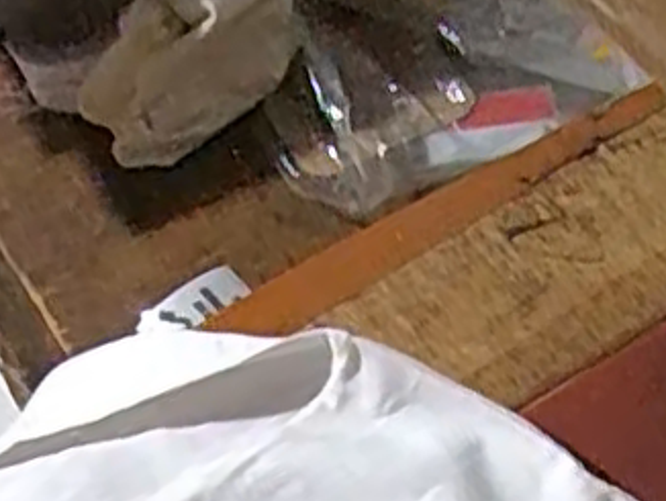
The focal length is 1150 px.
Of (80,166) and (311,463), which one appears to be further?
(80,166)

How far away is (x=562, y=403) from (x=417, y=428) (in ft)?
0.188

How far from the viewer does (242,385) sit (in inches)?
16.65

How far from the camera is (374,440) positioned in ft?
1.327

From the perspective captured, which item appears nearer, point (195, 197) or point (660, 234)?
point (660, 234)

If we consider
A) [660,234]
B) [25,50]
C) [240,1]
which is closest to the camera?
[660,234]

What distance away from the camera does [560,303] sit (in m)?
0.446

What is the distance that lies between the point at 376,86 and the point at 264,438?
1.095ft

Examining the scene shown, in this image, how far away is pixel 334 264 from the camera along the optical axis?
0.474m

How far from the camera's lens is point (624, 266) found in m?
0.455

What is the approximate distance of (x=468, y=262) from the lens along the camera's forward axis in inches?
18.16

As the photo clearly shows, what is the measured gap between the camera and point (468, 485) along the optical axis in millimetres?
384

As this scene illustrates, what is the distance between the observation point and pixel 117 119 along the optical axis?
0.699m

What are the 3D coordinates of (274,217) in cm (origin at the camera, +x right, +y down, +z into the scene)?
(-3.3, -1.9, 67.3)

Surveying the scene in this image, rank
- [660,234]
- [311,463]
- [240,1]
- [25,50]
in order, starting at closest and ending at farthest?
[311,463] → [660,234] → [240,1] → [25,50]

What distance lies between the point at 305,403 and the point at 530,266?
0.108 m

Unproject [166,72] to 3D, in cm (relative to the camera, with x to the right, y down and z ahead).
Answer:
(-9.7, -10.4, 68.5)

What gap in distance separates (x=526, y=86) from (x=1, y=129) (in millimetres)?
336

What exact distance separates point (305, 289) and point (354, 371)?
63 millimetres

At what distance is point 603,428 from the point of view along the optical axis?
0.407 meters

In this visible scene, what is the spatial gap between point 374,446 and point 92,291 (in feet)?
1.045

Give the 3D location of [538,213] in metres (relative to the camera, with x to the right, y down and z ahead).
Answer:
(0.085, -0.015, 0.475)

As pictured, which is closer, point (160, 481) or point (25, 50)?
point (160, 481)
